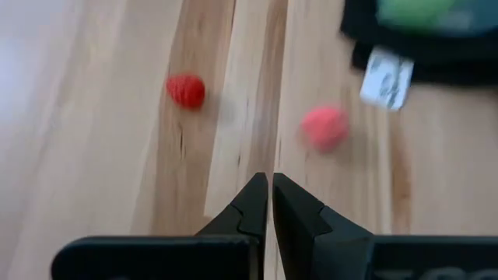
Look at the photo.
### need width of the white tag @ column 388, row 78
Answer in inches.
~1.5 inches

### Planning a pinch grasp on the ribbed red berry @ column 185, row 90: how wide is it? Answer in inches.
~1.0 inches

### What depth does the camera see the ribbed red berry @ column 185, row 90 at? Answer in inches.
~6.6 inches

